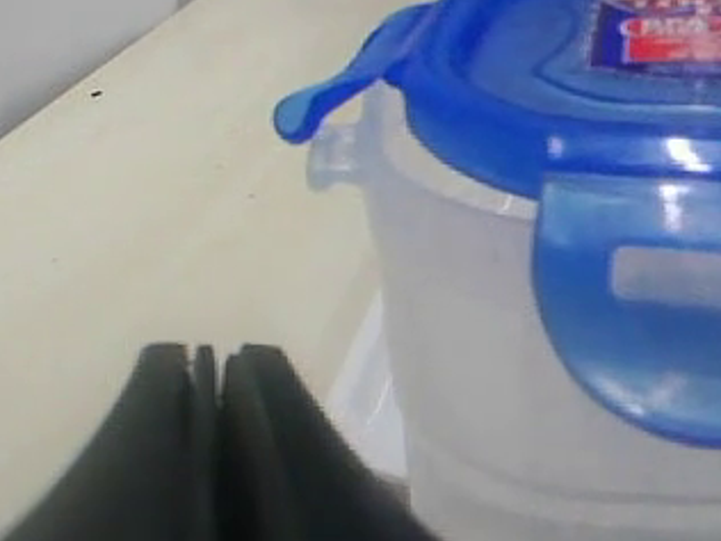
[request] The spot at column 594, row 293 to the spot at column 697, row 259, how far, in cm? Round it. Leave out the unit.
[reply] 1
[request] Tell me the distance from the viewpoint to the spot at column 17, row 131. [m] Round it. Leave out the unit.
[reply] 0.56
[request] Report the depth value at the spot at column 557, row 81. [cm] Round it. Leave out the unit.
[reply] 15
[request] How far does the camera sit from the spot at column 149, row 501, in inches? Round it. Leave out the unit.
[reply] 3
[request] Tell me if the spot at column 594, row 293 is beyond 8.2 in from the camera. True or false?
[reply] false
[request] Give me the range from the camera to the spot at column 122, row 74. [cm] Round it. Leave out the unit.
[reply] 62
